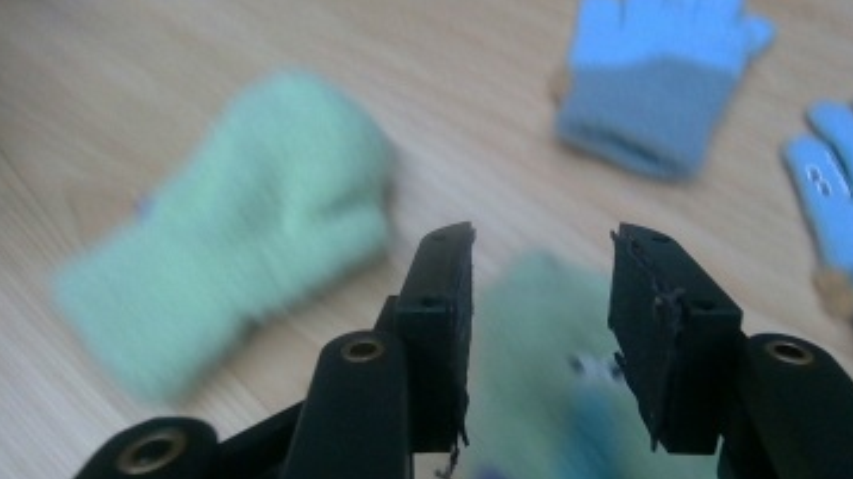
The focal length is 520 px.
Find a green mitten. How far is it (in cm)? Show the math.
Position in the image: (263, 222)
Endpoints: (110, 369), (366, 116)
Size in pixels = √((366 - 110)² + (369 - 116)²) = 360 px
True size ≈ 10.9 cm
Depth = focal length × true size / size in pixels = 520 × 10.9 / 360 = 15.7 cm
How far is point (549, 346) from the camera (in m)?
0.169
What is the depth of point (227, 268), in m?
0.156
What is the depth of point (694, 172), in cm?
20.7
